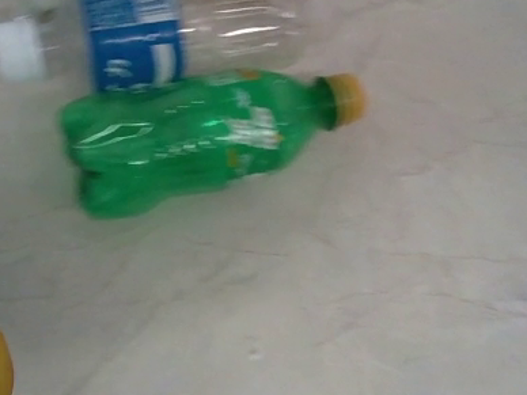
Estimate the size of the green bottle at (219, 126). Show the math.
Actual span: about 15.6 cm
Endpoints: (74, 165), (359, 89)
Span in the image = sqrt((359 - 74)^2 + (165 - 89)^2) = 295 px
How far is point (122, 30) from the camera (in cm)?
25.5
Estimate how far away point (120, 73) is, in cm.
26.2
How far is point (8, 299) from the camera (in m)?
0.25
